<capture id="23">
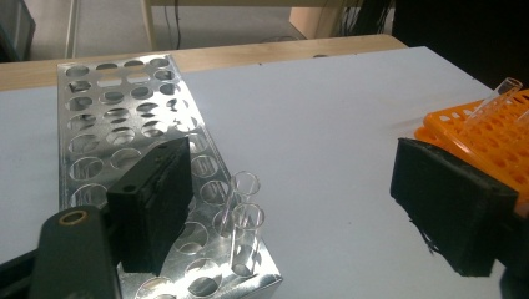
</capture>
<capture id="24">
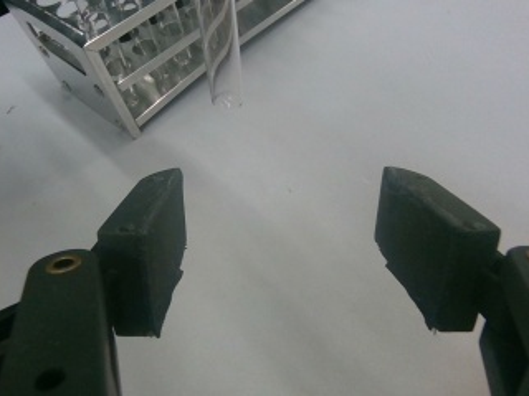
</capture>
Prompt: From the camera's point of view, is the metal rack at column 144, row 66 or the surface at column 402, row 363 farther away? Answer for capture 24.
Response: The metal rack at column 144, row 66

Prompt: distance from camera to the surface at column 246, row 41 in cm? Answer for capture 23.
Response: 192.2 centimeters

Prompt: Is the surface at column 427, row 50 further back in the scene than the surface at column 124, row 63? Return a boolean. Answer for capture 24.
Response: True

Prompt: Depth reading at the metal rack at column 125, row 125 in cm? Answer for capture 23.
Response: 20.4 centimeters

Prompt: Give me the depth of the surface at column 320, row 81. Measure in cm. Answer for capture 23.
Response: 42.5 centimeters

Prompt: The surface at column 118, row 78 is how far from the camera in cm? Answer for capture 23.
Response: 24.2 centimeters

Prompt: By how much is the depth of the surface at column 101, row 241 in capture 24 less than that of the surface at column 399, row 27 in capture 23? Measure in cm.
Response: 126.4 centimeters

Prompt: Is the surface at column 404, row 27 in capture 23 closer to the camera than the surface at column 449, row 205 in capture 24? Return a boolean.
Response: False

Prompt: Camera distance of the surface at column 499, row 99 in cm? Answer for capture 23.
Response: 27.4 centimeters

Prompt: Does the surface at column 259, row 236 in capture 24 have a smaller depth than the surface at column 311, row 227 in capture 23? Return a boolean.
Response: True

